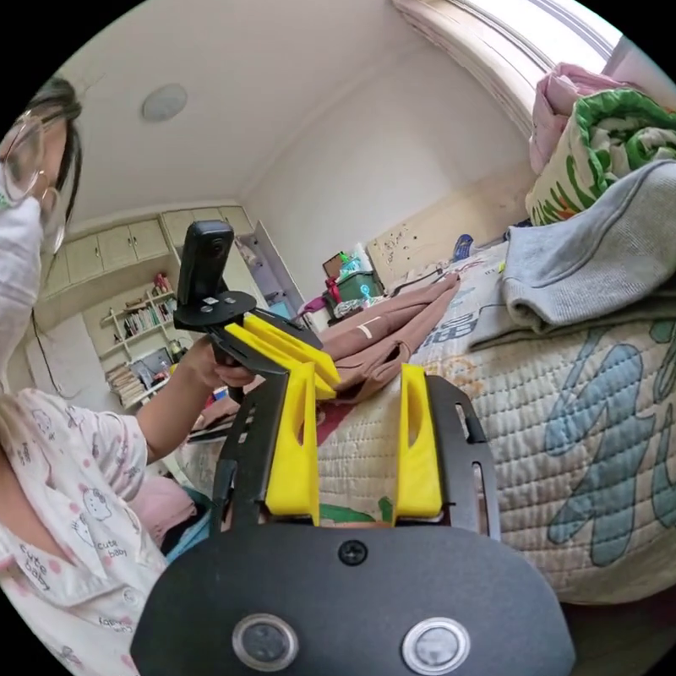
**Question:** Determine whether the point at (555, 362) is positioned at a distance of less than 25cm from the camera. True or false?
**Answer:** true

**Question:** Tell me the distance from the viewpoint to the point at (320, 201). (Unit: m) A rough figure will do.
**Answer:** 3.29

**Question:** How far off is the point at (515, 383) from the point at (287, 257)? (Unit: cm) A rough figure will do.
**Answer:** 409

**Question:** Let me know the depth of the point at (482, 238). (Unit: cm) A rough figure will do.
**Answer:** 223

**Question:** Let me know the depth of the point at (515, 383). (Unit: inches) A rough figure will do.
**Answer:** 5

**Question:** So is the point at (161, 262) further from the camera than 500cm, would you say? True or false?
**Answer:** false

